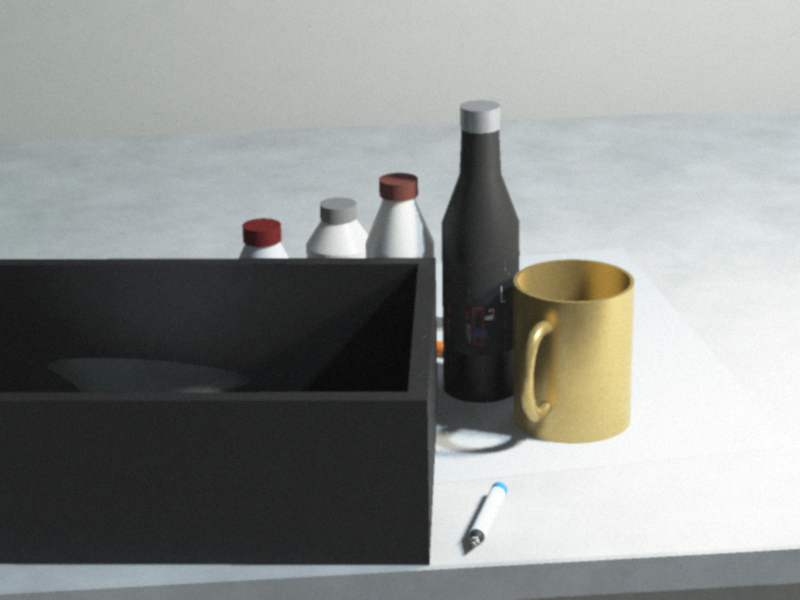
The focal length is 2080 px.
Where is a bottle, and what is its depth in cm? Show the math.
Location: (479, 265)
Edge pixels: (480, 100), (480, 402)
Apparent span = 402 - 100 = 302 px
True span ≈ 23.6 cm
Depth = focal length · true span / apparent span = 2080 · 23.6 / 302 = 162.5 cm
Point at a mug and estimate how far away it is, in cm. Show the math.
Location: (573, 350)
Edge pixels: (570, 443), (575, 259)
Apparent span = √((575 - 570)² + (443 - 259)²) = 184 px
True span ≈ 14.3 cm
Depth = focal length · true span / apparent span = 2080 · 14.3 / 184 = 161.7 cm
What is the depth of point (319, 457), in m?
1.35
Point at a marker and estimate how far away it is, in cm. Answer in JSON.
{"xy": [487, 514], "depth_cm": 142.1}
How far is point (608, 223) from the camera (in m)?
2.00
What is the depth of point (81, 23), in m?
2.24
